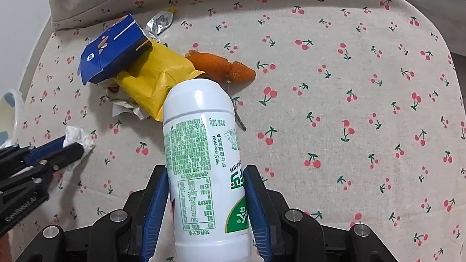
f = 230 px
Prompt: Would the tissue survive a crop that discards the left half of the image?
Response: No

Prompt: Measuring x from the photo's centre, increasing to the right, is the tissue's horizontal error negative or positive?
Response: Negative

